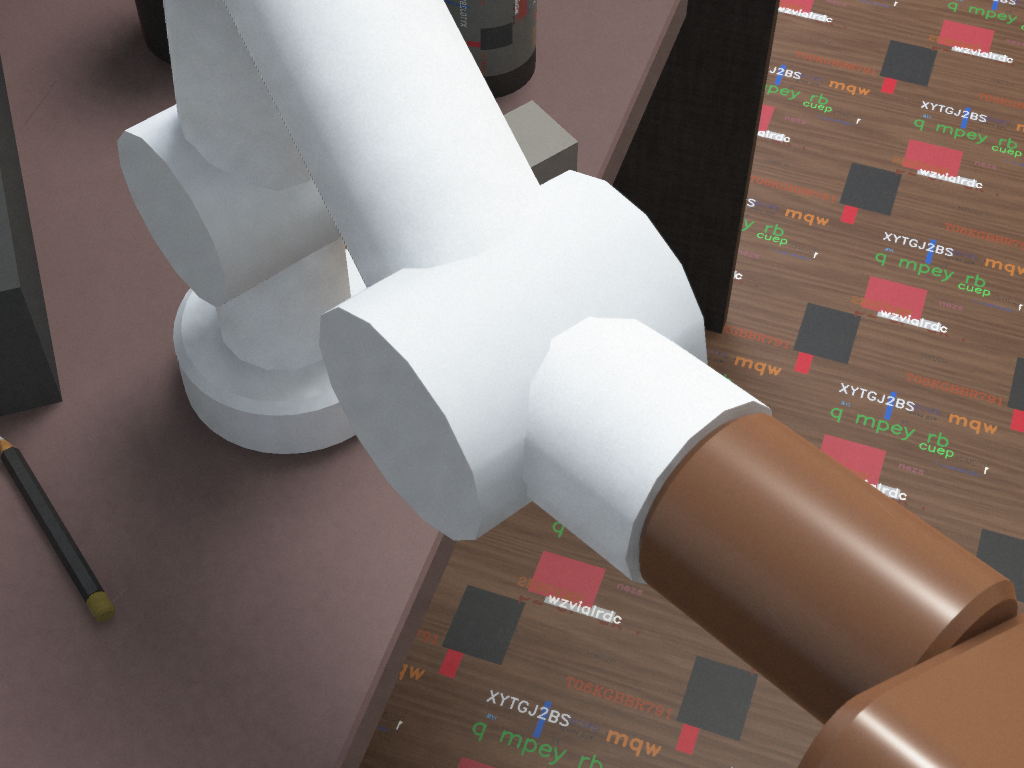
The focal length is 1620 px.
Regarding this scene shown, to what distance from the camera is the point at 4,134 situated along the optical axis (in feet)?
2.403

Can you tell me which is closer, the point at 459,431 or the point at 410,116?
the point at 459,431

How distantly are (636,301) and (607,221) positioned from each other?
0.076 ft

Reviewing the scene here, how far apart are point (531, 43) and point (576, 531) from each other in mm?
435

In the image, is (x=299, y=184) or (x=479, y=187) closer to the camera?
(x=479, y=187)

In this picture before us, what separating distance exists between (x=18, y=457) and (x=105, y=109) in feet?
0.704

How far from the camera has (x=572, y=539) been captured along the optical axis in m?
1.379

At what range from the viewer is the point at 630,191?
55.52 inches

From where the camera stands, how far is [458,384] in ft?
1.310

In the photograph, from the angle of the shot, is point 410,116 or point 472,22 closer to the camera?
point 410,116

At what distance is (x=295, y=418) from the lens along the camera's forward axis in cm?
65.2

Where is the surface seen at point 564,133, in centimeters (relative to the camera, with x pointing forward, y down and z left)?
(75.5, -11.7, -2.4)

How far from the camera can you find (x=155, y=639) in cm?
62.3

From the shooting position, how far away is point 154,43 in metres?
0.808

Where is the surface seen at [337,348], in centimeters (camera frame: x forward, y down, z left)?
(43.6, -1.0, 4.7)

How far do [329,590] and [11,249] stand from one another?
0.186 meters

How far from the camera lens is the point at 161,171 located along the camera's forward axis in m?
0.570
